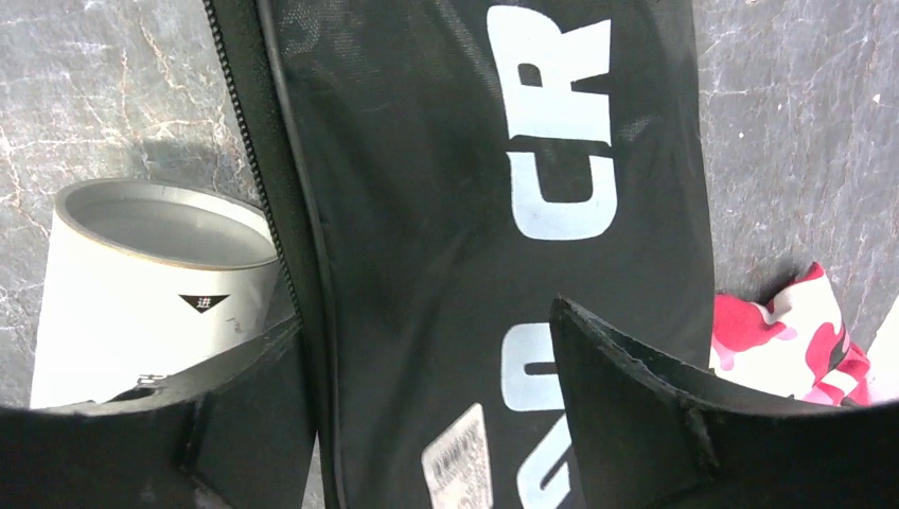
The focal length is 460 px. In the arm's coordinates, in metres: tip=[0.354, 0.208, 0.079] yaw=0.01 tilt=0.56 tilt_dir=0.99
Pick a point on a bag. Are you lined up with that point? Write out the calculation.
Bag: pixel (470, 129)
Going straight down, the gripper lands at: (417, 270)
Offset right in the image ≈ 0.025 m
Offset up in the image ≈ 0.049 m
Image right, in the arm's axes = (cos(yaw), sin(yaw)) = (cos(0.01), sin(0.01)) = (1.000, 0.010)
Image up, in the arm's axes = (-sin(yaw), cos(yaw)) = (-0.010, 1.000)
Move = offset right × image right + offset up × image up = 0.025 × (1.000, 0.010) + 0.049 × (-0.010, 1.000) = (0.025, 0.049) m
Goal = tip + move = (0.354, 0.208) + (0.025, 0.049) = (0.379, 0.257) m
Distance to move = √(0.025² + 0.049²) = 0.055 m
Lined up (within 0.02 m)? 0.055 ≥ 0.02, so no
